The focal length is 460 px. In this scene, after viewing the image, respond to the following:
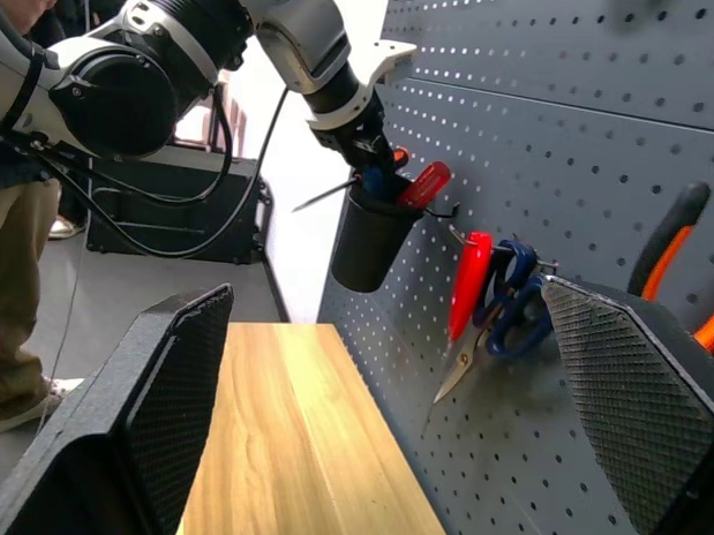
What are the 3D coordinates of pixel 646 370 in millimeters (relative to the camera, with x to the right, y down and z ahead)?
(45, 16, 71)

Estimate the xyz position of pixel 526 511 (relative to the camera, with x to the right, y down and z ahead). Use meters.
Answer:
(0.133, 0.191, 0.357)

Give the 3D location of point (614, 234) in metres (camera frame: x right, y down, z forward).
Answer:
(0.167, -0.021, 0.297)

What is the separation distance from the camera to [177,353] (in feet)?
0.233

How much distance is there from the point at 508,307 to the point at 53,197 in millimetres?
960

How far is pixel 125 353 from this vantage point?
2.65 inches

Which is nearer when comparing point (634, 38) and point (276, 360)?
point (634, 38)

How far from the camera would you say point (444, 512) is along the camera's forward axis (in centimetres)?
45.8

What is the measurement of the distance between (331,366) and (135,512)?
59.3cm

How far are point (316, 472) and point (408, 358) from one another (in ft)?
0.540

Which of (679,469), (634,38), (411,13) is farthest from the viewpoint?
(411,13)

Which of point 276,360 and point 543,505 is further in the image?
point 276,360

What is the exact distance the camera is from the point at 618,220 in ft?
0.966

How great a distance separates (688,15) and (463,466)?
0.387 m

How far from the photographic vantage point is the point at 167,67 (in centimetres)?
28.1

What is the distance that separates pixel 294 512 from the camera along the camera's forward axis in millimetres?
419

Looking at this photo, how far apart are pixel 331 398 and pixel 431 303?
0.191 metres

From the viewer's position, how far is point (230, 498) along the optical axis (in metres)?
0.416

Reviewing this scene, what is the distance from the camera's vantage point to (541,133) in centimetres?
35.8

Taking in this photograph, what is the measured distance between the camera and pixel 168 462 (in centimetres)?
6.9

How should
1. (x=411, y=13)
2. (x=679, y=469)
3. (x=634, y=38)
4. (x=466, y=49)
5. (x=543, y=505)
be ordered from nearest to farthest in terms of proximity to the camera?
1. (x=679, y=469)
2. (x=634, y=38)
3. (x=543, y=505)
4. (x=466, y=49)
5. (x=411, y=13)

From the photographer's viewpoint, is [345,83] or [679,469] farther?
[345,83]

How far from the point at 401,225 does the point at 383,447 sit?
0.262m
